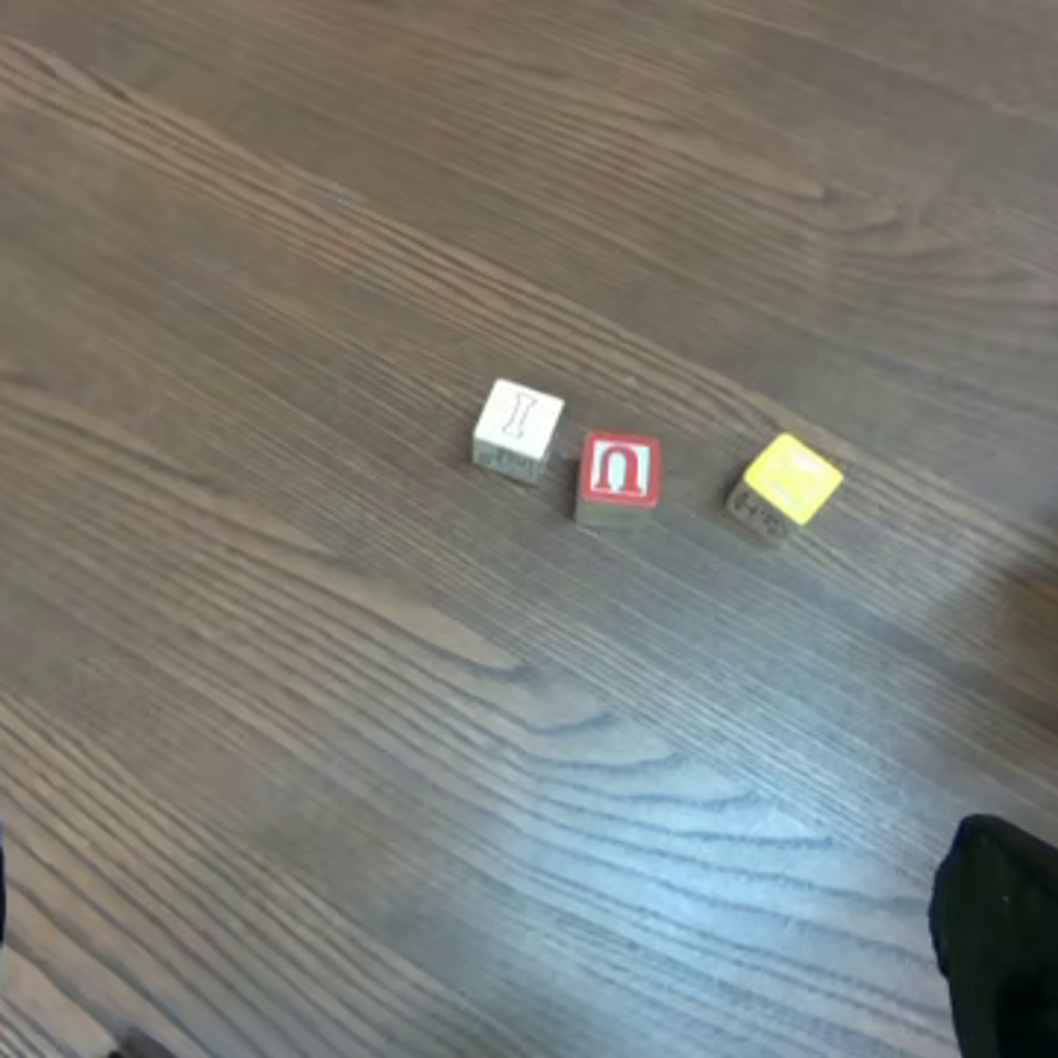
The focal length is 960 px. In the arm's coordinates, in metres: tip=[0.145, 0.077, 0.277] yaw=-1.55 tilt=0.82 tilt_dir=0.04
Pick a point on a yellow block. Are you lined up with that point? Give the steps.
Yellow block: at (794, 480)
Where the gripper would land if lowered straight down: (444, 883)
Offset right in the image ≈ 0.139 m
Offset up in the image ≈ 0.152 m
Image right, in the arm's axes = (cos(yaw), sin(yaw)) = (cos(-1.55), sin(-1.55)) = (0.021, -1.000)
Image up, in the arm's axes = (-sin(yaw), cos(yaw)) = (1.000, 0.021)
Move = offset right × image right + offset up × image up = 0.139 × (0.021, -1.000) + 0.152 × (1.000, 0.021) = (0.155, -0.136) m
Goal = tip + move = (0.145, 0.077) + (0.155, -0.136) = (0.300, -0.059) m
Distance to move = √(0.155² + (-0.136)²) = 0.206 m
Lined up (within 0.02 m)? 0.206 ≥ 0.02, so no
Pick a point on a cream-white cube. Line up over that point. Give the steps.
Cream-white cube: at (512, 436)
Where the gripper would land if lowered straight down: (444, 883)
Offset right in the image ≈ 0.027 m
Offset up in the image ≈ 0.172 m
Image right, in the arm's axes = (cos(yaw), sin(yaw)) = (cos(-1.55), sin(-1.55)) = (0.021, -1.000)
Image up, in the arm's axes = (-sin(yaw), cos(yaw)) = (1.000, 0.021)
Move = offset right × image right + offset up × image up = 0.027 × (0.021, -1.000) + 0.172 × (1.000, 0.021) = (0.173, -0.023) m
Goal = tip + move = (0.145, 0.077) + (0.173, -0.023) = (0.318, 0.054) m
Distance to move = √(0.173² + (-0.023)²) = 0.175 m
Lined up to begin with (within 0.02 m)? 0.175 ≥ 0.02, so no
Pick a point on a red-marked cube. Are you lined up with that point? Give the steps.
Red-marked cube: at (618, 483)
Where the gripper would land if lowered straight down: (444, 883)
Offset right in the image ≈ 0.069 m
Offset up in the image ≈ 0.152 m
Image right, in the arm's axes = (cos(yaw), sin(yaw)) = (cos(-1.55), sin(-1.55)) = (0.021, -1.000)
Image up, in the arm's axes = (-sin(yaw), cos(yaw)) = (1.000, 0.021)
Move = offset right × image right + offset up × image up = 0.069 × (0.021, -1.000) + 0.152 × (1.000, 0.021) = (0.153, -0.066) m
Goal = tip + move = (0.145, 0.077) + (0.153, -0.066) = (0.298, 0.011) m
Distance to move = √(0.153² + (-0.066)²) = 0.167 m
Lined up (within 0.02 m)? 0.167 ≥ 0.02, so no
